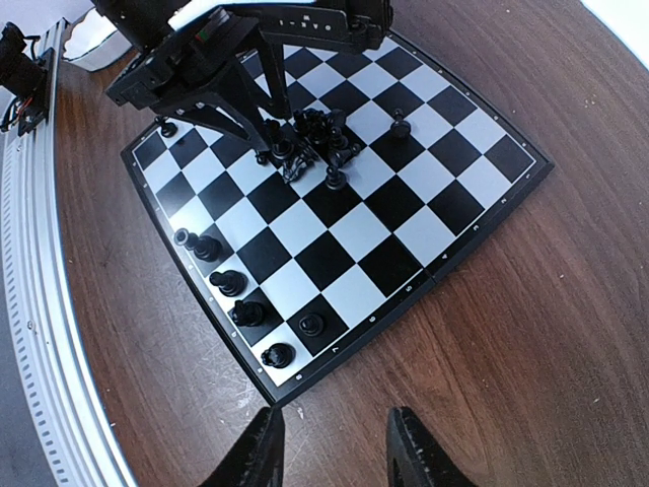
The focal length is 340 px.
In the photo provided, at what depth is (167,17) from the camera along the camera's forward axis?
131mm

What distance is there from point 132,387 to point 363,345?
20.6cm

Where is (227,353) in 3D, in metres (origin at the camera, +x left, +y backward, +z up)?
(0.078, -0.246, -0.086)

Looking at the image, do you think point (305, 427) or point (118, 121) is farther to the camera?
point (118, 121)

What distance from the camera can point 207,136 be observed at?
0.917 ft

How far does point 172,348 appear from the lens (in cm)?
25.3

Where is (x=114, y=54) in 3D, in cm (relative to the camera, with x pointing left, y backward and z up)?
(28.7, -34.9, 24.8)

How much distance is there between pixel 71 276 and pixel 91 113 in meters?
0.209

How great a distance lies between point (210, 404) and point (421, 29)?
0.397 metres

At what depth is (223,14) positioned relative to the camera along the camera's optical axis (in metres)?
0.142

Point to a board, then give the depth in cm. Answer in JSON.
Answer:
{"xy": [406, 202], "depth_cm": 24.0}

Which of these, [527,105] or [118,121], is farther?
[118,121]

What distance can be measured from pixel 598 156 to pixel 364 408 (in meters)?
0.296

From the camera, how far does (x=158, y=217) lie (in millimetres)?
267

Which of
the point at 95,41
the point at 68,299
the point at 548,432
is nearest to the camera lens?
the point at 548,432

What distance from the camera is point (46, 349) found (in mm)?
269

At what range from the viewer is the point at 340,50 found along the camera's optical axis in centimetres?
12.4

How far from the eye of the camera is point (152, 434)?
236 mm

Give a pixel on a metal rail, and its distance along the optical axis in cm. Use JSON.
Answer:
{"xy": [41, 304], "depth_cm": 28.3}
